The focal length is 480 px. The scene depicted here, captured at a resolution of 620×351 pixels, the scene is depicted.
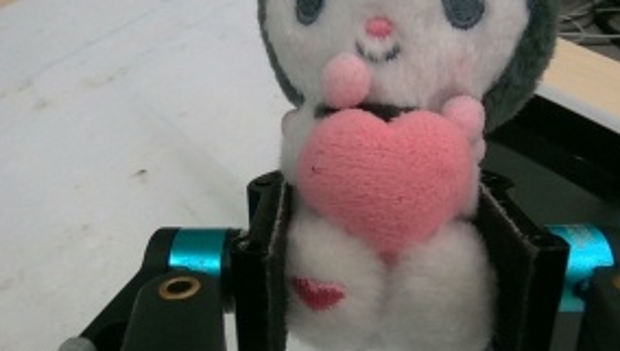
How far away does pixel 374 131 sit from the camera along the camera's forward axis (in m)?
0.080

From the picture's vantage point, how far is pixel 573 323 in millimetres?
227

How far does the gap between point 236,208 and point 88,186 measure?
0.106m

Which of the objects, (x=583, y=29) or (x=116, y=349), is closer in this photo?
(x=116, y=349)

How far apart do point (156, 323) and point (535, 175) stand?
10.91 inches

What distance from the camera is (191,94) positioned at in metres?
0.369

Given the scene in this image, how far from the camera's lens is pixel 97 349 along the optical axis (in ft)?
0.222

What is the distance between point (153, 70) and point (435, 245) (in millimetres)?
360

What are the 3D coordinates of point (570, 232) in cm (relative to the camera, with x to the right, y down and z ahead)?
(4.4, 1.0, 7.8)

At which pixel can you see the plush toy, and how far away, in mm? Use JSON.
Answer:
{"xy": [400, 125], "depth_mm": 80}

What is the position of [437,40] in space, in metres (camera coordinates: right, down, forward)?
(0.022, -0.024, 0.083)

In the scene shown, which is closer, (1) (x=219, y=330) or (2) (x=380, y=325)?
(1) (x=219, y=330)

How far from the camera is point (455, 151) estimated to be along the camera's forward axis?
0.080m

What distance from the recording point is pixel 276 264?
0.078m

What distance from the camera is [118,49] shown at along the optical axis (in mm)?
419

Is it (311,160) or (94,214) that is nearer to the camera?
(311,160)

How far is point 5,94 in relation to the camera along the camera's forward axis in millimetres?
395

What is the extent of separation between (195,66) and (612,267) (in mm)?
364
